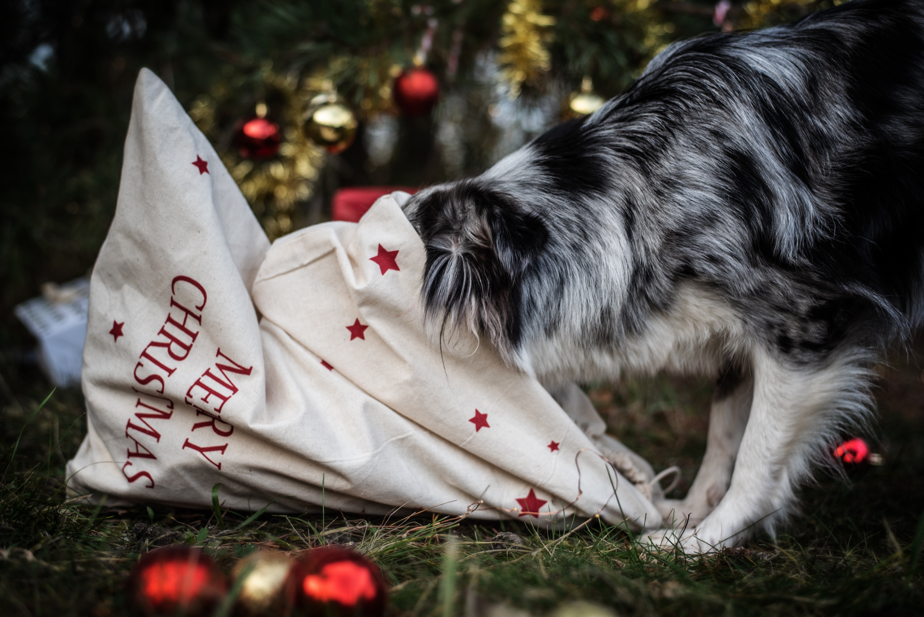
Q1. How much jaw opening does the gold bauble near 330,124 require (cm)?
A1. Best guess: 6.1 centimeters.

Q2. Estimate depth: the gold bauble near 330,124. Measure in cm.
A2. It's roughly 87.8 centimeters from the lens.

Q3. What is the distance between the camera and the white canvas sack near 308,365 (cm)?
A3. The white canvas sack near 308,365 sits about 66.6 centimeters away.

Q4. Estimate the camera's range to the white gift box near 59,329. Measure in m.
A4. It's 0.981 meters away.

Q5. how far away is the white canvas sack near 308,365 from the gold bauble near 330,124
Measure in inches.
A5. About 13.6 inches.

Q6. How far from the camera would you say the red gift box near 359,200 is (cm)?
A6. About 93.3 centimeters from the camera.

